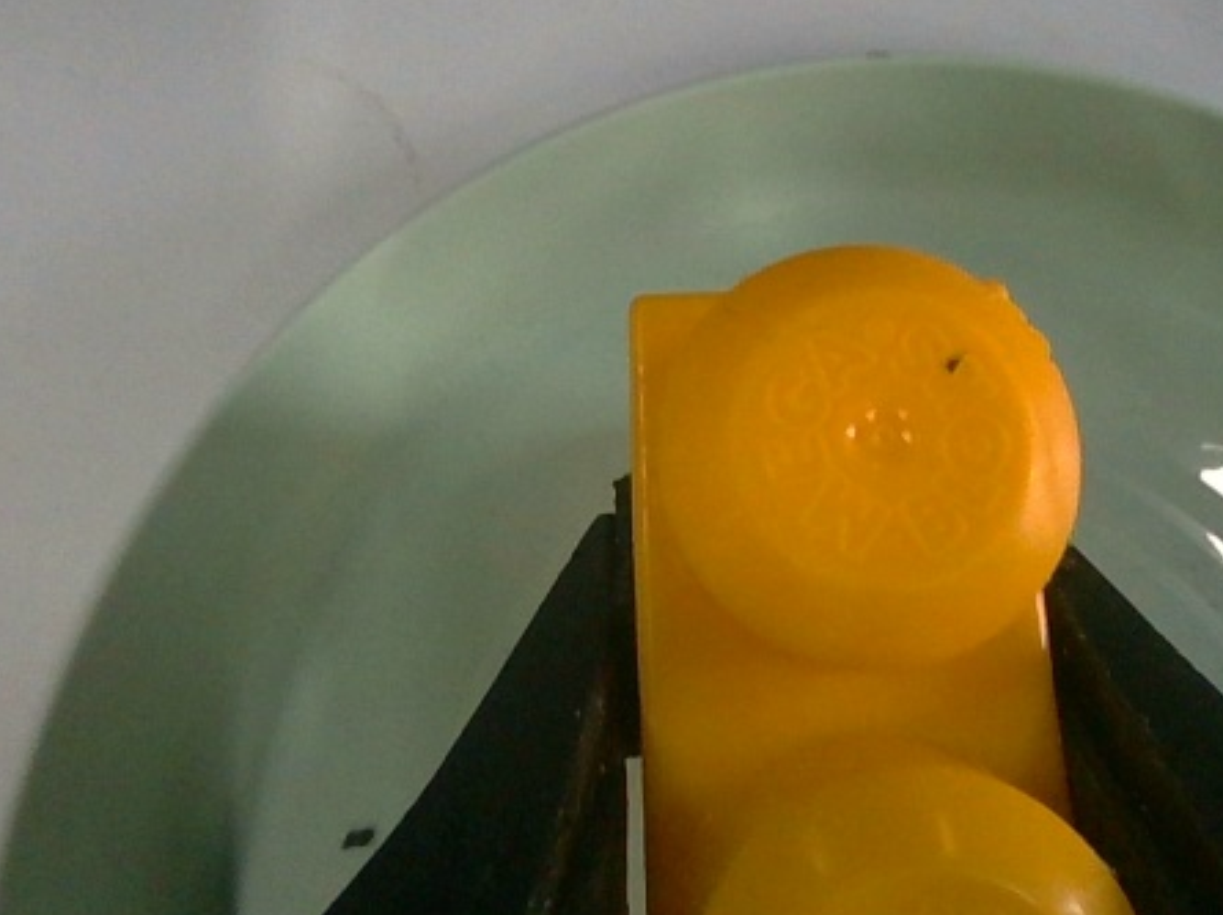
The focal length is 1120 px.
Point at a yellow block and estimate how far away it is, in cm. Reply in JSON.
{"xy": [858, 443], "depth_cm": 7.1}
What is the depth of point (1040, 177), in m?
0.141
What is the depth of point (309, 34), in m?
0.159
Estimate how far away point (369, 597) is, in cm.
12.5
